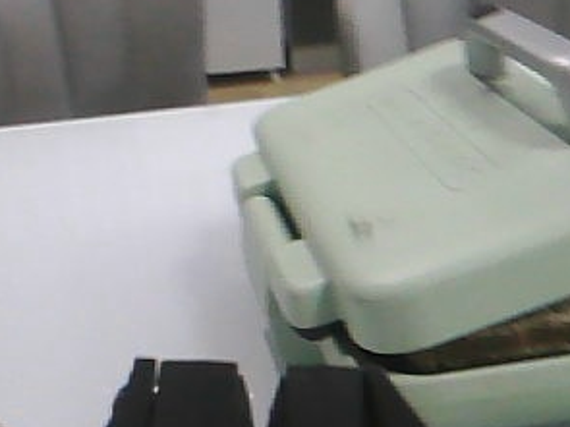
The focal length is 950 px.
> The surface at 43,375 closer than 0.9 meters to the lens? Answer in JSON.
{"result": true}
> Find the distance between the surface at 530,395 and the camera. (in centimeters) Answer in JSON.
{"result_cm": 42}
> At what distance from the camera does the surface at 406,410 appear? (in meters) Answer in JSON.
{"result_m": 0.10}
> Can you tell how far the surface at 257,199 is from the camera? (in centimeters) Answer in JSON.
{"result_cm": 53}
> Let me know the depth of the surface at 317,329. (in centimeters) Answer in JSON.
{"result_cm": 43}
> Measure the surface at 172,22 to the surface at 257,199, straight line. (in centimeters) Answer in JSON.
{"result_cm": 122}
